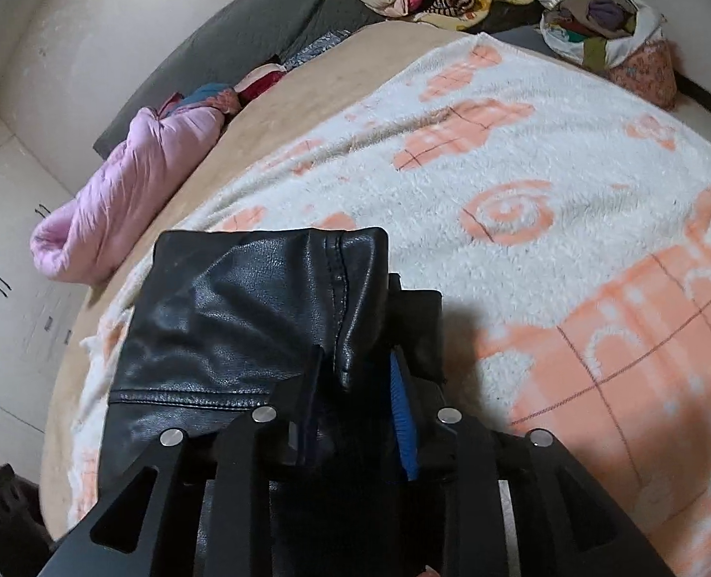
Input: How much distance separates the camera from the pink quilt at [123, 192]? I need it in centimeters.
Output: 75.8 cm
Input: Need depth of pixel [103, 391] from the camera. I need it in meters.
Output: 0.379 m
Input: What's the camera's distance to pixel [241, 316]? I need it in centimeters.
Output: 13.6 cm
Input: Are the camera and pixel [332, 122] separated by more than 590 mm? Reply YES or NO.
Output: NO
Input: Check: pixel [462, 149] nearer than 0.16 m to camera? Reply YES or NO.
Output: NO
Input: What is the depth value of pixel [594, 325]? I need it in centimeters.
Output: 11.6 cm
